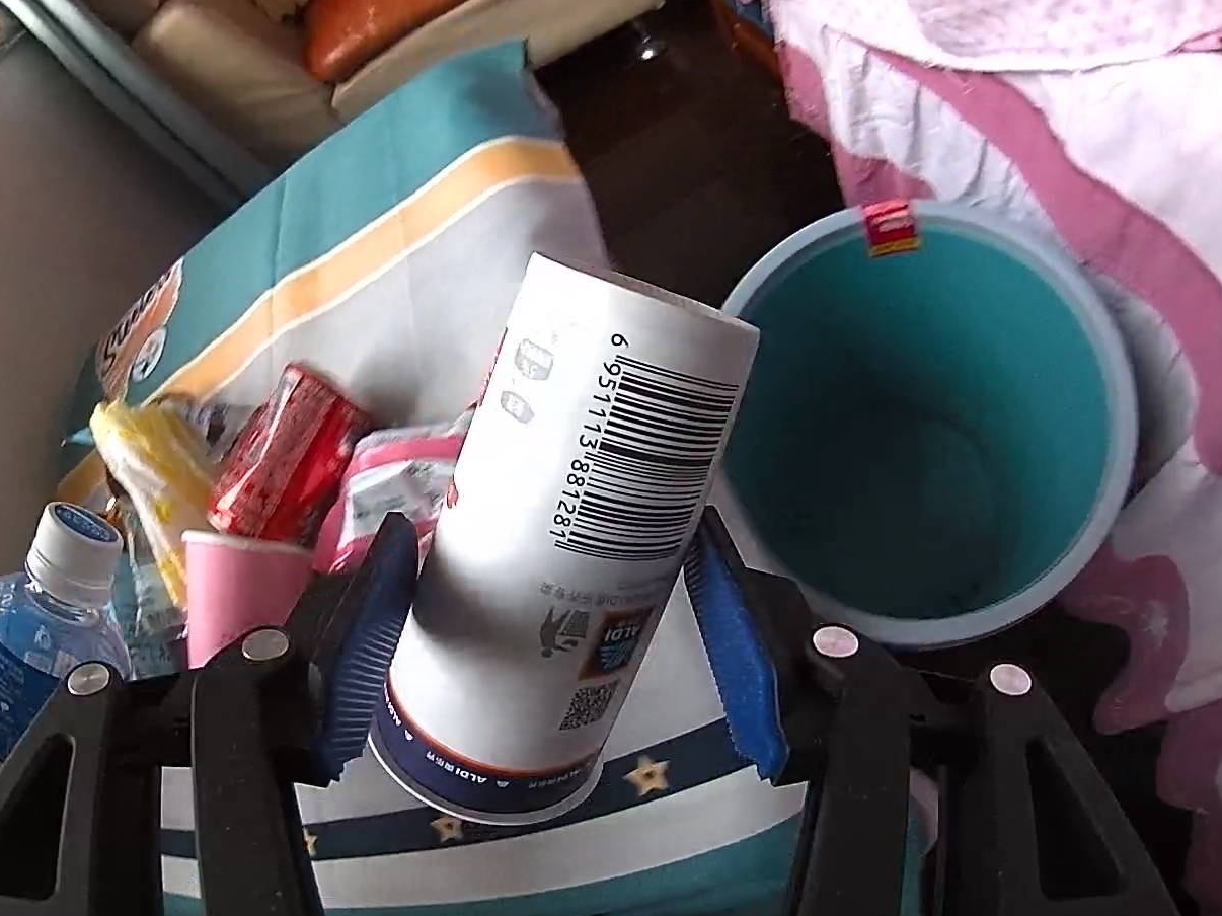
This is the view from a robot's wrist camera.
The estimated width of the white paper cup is 42 mm.
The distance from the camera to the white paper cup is 94 mm.
